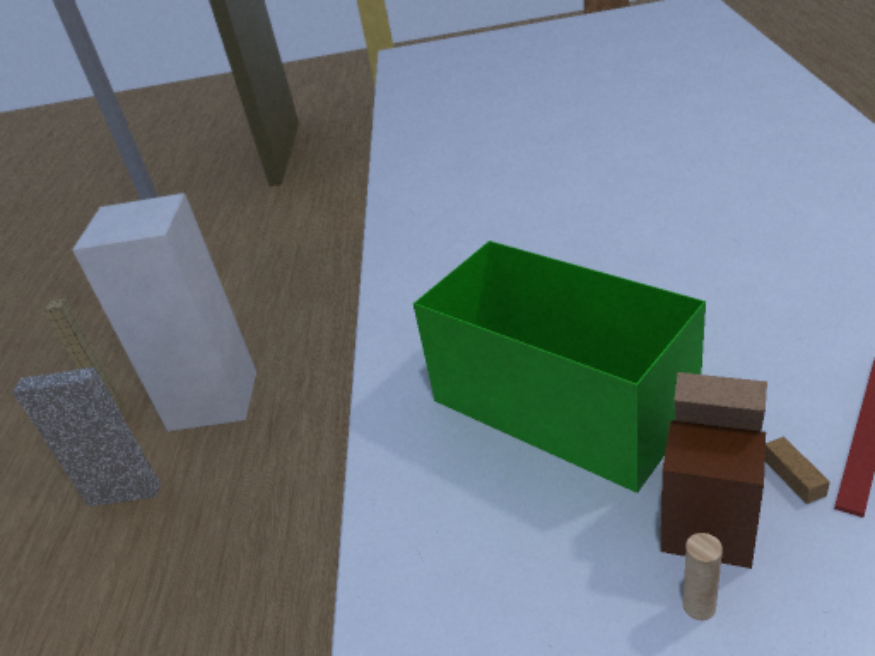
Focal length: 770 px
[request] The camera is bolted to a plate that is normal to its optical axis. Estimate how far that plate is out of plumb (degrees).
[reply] 37
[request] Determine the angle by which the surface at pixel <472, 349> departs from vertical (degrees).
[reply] 0
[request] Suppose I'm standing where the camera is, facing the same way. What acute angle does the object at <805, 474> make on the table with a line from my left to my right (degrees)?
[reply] 71
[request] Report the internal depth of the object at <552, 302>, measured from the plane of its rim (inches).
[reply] 5
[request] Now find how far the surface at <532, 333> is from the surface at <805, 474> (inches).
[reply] 12
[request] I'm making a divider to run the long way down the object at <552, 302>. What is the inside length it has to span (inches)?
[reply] 9
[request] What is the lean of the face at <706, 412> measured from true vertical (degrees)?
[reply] 20
